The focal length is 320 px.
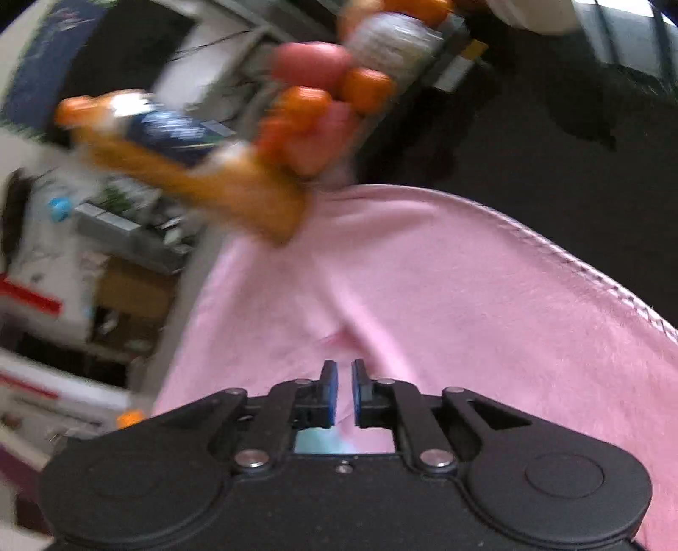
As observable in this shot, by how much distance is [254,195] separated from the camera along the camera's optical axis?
30.3 centimetres

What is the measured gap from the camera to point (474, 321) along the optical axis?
0.551 ft

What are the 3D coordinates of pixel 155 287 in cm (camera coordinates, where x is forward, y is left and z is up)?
(197.4, 136.6, 4.3)

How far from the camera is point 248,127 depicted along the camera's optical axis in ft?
6.182

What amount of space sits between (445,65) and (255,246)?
1.059 ft

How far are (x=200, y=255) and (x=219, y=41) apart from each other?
5.029 ft

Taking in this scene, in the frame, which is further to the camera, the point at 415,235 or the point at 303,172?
the point at 303,172

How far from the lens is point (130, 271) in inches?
73.57

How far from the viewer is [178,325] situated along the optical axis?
1.997m

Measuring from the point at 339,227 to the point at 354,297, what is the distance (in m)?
0.074

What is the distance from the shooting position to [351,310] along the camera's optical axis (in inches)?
9.48

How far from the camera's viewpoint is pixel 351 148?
26.0 centimetres

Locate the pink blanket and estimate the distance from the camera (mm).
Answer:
(465, 305), 175 mm

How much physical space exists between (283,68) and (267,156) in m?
0.099

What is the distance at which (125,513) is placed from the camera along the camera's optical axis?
3.3 centimetres

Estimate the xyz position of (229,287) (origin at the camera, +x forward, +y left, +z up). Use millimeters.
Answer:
(438, 170, 9)

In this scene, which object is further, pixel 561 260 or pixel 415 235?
pixel 415 235

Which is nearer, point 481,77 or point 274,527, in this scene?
point 274,527

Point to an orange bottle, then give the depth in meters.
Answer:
(191,173), 0.260 meters
